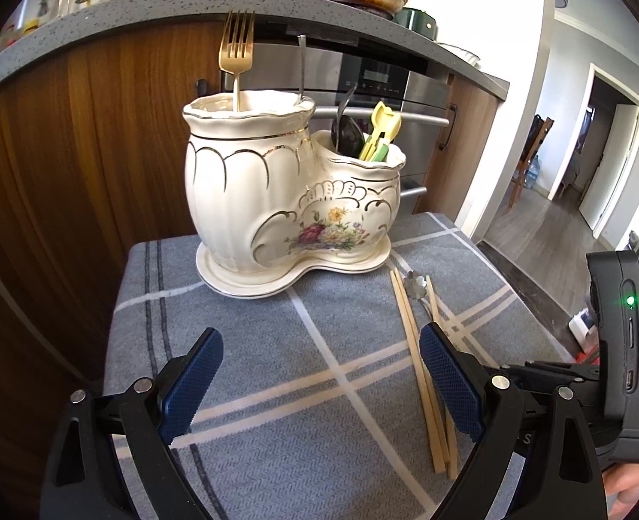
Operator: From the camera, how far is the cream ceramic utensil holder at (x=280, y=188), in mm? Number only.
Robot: 148
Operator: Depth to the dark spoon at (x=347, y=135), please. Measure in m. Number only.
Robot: 0.215
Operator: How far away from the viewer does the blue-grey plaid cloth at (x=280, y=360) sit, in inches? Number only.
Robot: 7.2
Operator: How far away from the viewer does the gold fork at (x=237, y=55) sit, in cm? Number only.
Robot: 15.3
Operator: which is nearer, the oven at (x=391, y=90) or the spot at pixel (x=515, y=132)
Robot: oven at (x=391, y=90)
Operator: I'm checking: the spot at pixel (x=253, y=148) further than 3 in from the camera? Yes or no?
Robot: yes
